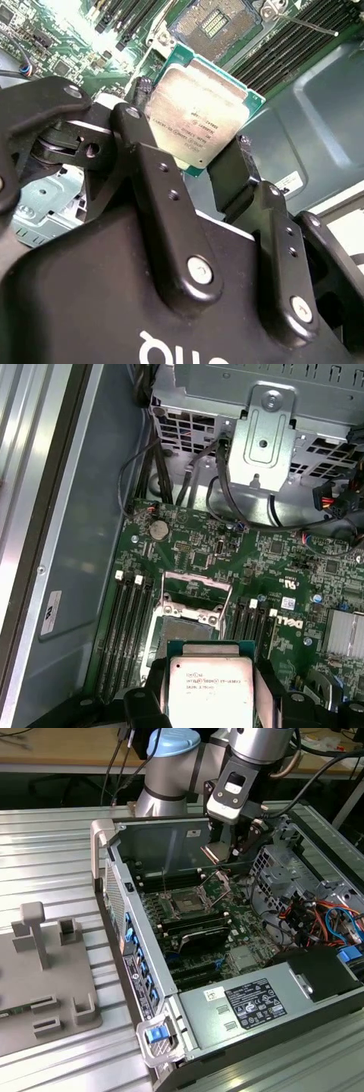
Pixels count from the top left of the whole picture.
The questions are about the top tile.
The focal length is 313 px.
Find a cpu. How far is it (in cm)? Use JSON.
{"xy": [198, 109], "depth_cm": 14.5}
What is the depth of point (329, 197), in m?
0.186
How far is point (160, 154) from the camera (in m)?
0.098
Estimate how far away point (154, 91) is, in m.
0.141
